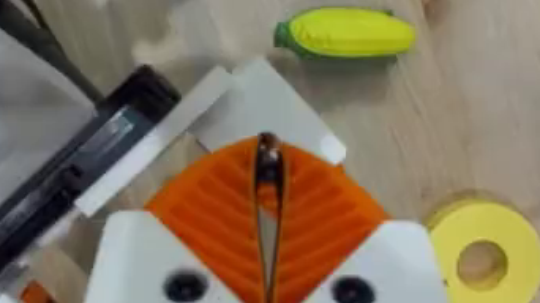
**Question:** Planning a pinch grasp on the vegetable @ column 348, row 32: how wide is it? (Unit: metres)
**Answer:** 0.033

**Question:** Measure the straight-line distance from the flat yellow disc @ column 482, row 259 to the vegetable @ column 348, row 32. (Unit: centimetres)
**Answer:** 19.2

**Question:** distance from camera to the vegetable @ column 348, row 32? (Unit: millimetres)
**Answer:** 361

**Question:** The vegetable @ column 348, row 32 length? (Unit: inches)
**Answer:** 3.6

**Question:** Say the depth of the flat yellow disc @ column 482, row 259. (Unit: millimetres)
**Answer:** 412

